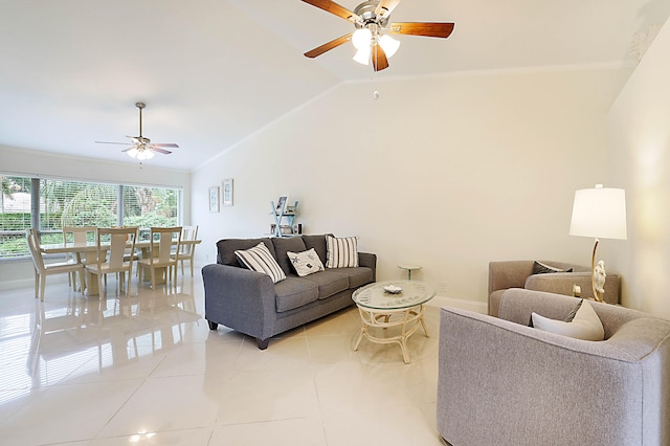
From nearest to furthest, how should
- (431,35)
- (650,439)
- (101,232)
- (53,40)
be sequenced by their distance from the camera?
(650,439)
(431,35)
(53,40)
(101,232)

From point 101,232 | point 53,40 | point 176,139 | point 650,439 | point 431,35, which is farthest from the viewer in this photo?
point 176,139

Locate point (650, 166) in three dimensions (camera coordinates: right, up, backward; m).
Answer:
(2.12, 0.38, -2.00)

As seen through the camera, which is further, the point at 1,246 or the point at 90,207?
the point at 90,207

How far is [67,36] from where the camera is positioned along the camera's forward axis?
2.85 meters

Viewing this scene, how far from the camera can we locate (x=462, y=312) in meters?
1.53

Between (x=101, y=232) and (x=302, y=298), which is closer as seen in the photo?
(x=302, y=298)

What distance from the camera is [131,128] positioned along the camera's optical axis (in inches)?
190

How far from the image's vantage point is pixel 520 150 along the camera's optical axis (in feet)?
11.7

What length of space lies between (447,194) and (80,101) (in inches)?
195

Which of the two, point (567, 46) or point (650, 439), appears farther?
point (567, 46)

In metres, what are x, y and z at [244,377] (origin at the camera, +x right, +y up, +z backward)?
(-0.70, -1.19, -2.30)

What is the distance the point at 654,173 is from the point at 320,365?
2.71 meters

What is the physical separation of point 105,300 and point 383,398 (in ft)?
14.2

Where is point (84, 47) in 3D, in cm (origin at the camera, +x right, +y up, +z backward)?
(-252, 176, -300)

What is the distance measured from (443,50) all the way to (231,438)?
401cm

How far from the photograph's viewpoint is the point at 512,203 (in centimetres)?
362

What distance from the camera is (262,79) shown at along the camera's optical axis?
429cm

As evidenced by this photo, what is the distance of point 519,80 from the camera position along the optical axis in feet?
11.6

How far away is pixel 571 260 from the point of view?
11.1 ft

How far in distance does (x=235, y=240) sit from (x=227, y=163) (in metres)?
3.77

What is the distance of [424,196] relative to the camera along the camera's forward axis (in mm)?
4129

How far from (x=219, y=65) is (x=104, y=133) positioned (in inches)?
104
